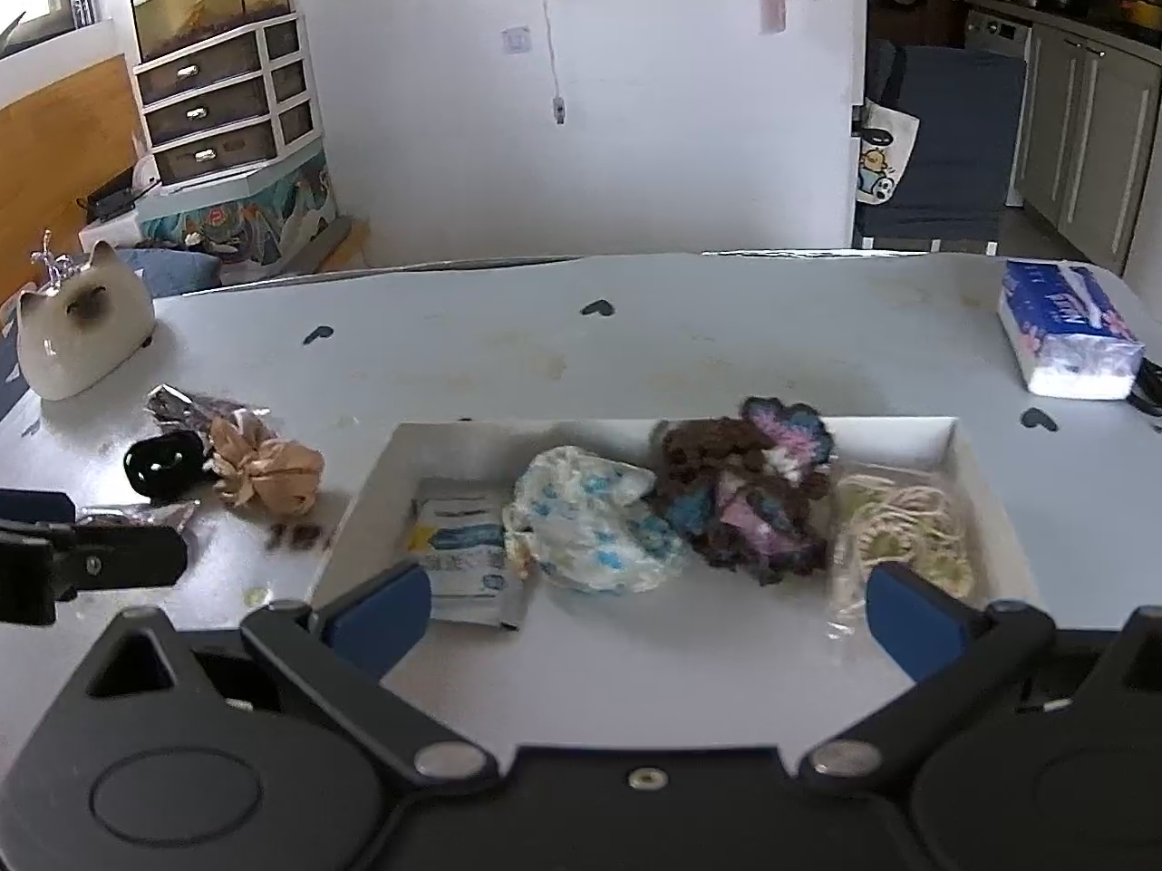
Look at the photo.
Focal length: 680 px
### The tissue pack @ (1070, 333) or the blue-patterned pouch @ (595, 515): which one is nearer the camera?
The blue-patterned pouch.

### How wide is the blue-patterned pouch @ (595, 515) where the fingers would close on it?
8.9 centimetres.

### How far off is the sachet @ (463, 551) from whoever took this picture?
34.1 centimetres.

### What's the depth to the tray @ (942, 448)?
35.4 centimetres.

